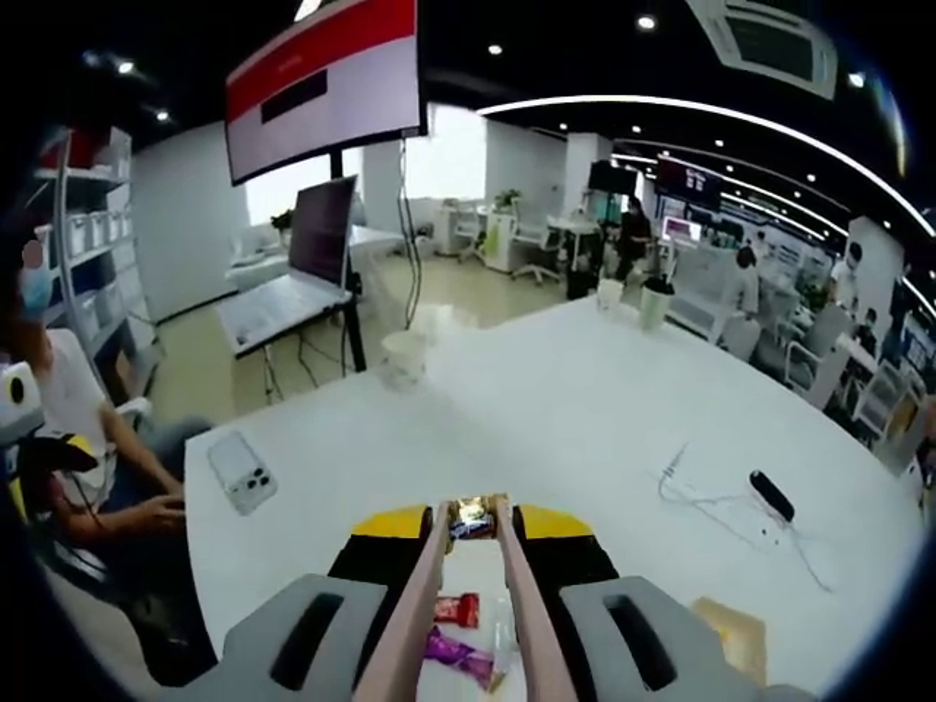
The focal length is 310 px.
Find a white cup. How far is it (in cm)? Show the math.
Location: (404, 347)
Opposite edges: (401, 388), (405, 331)
Span in pixels = √((405 − 401)² + (388 − 331)²) = 57 px
Real span ≈ 9.3 cm
Distance = focal length × real span / span in pixels = 310 × 9.3 / 57 = 50.6 cm
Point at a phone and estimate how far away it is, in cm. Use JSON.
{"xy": [249, 483], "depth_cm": 30.1}
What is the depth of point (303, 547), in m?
0.26
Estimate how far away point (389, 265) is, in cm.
409.2
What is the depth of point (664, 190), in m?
1.87
